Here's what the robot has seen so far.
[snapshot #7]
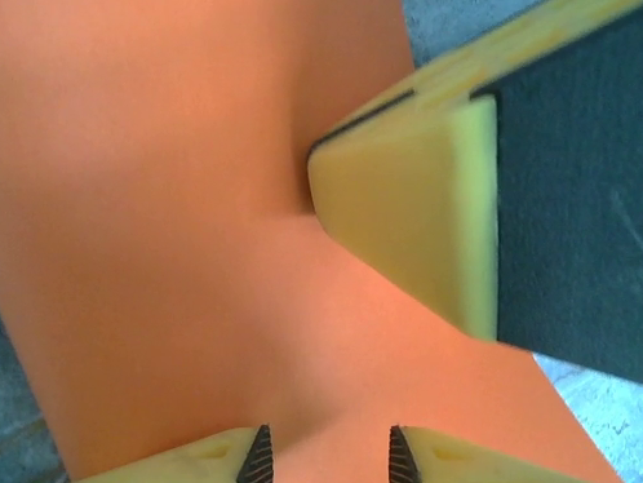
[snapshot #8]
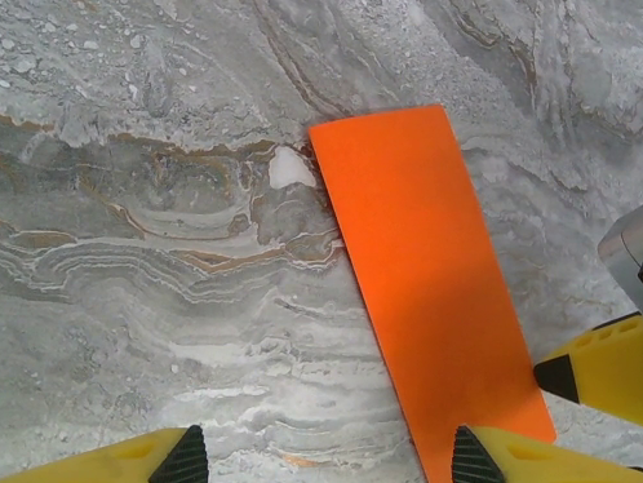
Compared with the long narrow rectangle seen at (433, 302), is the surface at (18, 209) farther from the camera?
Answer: nope
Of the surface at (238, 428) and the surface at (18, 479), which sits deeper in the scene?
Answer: the surface at (238, 428)
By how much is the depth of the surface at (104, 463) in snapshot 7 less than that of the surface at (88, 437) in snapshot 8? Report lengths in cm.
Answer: 7.2 cm
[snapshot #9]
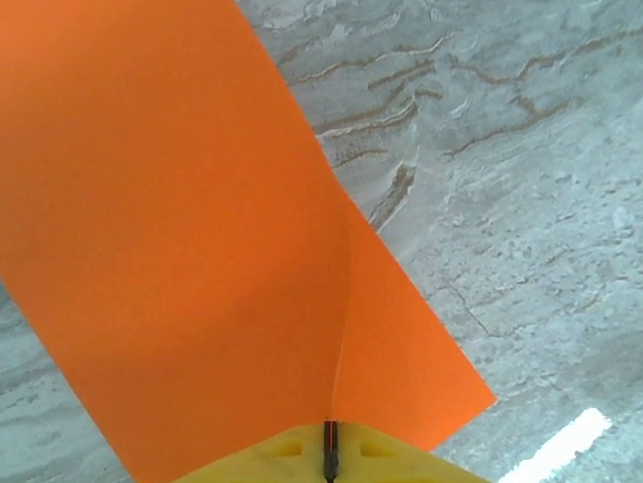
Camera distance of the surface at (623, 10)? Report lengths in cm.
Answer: 16.7 cm
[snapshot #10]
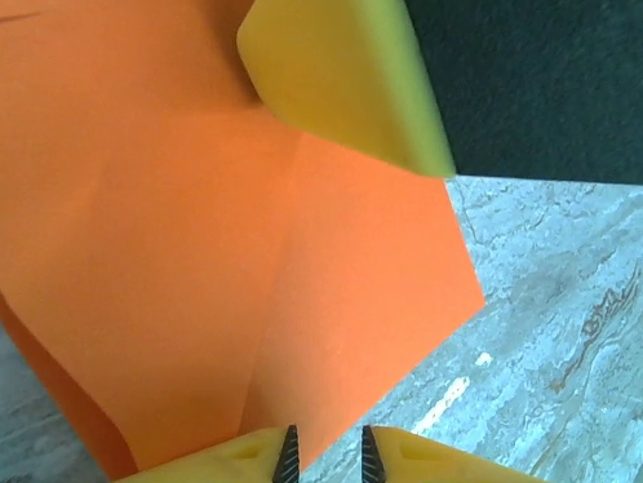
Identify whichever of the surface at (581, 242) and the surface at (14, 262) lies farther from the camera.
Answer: the surface at (581, 242)
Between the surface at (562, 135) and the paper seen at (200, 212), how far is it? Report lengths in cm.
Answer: 5.7 cm
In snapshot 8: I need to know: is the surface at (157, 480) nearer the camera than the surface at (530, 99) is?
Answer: yep
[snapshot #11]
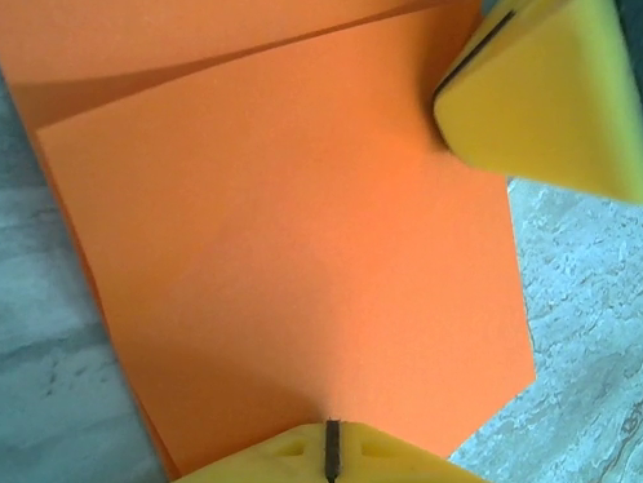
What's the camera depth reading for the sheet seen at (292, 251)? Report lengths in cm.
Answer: 8.6 cm
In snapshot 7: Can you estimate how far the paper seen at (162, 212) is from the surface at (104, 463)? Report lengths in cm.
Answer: 4.0 cm
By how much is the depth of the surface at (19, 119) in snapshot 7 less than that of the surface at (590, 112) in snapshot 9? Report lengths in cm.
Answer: 9.3 cm
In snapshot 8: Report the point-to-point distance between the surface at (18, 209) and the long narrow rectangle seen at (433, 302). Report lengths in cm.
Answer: 16.9 cm
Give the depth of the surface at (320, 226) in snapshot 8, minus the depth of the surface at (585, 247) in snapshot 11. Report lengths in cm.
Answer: 6.3 cm
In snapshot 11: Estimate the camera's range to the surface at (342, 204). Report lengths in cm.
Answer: 9.2 cm
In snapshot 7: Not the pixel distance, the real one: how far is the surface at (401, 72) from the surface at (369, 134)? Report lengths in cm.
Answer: 4.0 cm
